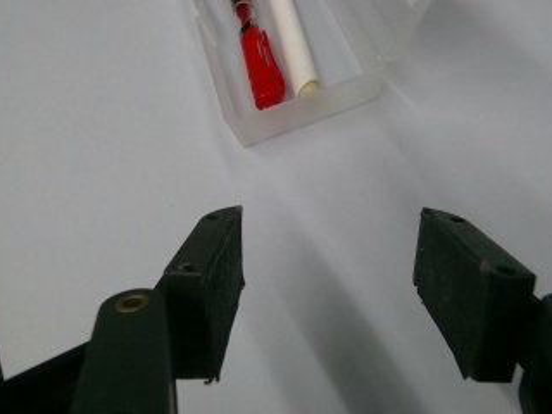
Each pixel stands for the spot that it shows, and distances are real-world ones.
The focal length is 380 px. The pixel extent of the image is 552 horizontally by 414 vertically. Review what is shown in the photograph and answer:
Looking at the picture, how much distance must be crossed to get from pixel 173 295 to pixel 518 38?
0.188 metres

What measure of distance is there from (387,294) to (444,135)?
7.3 centimetres

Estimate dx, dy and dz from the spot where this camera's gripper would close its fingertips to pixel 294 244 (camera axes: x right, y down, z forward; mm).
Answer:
(-6, 9, 41)

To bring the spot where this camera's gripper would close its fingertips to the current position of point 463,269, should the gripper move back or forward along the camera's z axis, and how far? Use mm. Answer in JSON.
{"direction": "back", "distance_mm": 37}

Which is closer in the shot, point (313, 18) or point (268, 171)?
point (268, 171)

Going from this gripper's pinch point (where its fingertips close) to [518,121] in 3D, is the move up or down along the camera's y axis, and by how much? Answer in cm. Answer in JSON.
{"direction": "up", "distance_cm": 4.2}

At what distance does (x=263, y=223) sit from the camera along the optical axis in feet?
0.523

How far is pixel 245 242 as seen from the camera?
0.158 metres

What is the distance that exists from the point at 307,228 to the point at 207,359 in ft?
0.285

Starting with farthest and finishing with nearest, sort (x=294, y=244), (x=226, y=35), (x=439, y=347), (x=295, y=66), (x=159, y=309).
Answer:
(x=226, y=35) > (x=295, y=66) > (x=294, y=244) > (x=439, y=347) > (x=159, y=309)

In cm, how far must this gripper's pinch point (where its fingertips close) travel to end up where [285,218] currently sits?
4.7

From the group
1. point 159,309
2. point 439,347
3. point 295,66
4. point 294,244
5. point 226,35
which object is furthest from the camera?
point 226,35

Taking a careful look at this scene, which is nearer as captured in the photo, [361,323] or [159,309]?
[159,309]

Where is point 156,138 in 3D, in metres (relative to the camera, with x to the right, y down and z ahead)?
(-0.060, -0.034, 0.191)

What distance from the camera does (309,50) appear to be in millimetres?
192

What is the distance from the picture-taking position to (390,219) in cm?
14.7

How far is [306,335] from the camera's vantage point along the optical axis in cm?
13.8

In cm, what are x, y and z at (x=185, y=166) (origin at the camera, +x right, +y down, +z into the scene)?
(-4.3, -1.9, 18.0)

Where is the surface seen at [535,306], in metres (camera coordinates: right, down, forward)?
(0.047, 0.018, 0.066)

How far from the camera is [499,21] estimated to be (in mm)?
173

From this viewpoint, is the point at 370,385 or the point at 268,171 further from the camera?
the point at 268,171

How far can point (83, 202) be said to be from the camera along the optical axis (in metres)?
0.185

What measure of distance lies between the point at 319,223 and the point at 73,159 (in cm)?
13.4

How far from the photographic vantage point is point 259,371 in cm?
13.6

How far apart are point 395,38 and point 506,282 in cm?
15.3

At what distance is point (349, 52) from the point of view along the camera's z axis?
0.608ft

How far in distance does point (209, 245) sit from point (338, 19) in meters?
0.163
